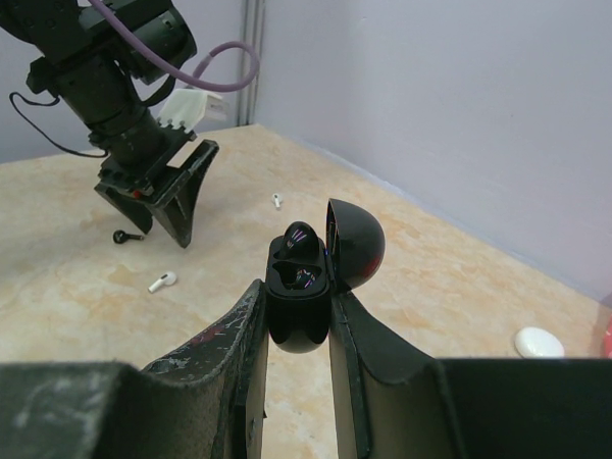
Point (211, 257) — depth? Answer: 47.7 cm
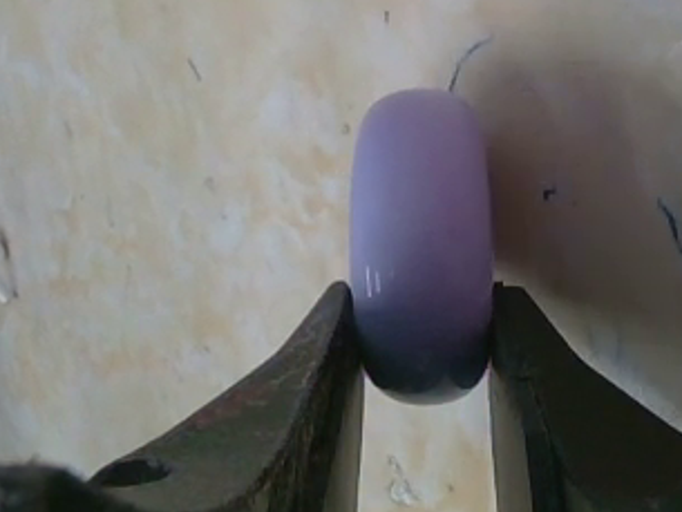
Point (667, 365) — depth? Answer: 13.2 cm
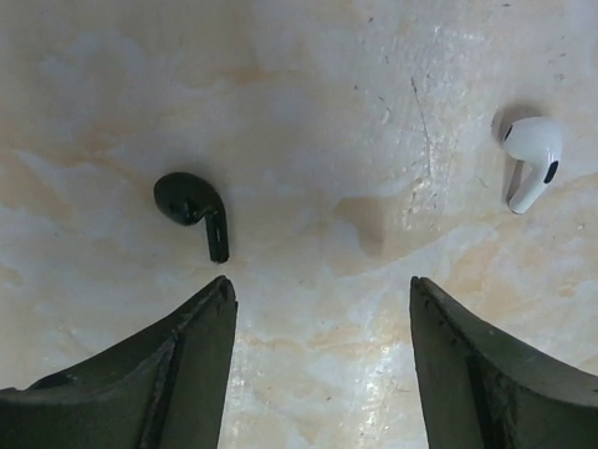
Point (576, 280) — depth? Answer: 17.8 cm
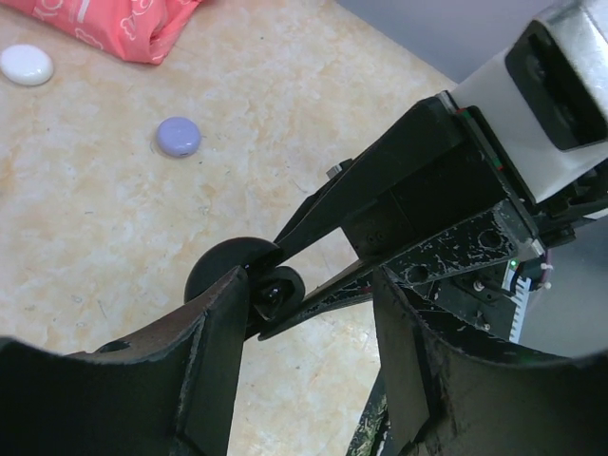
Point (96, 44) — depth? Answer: 45.2 cm
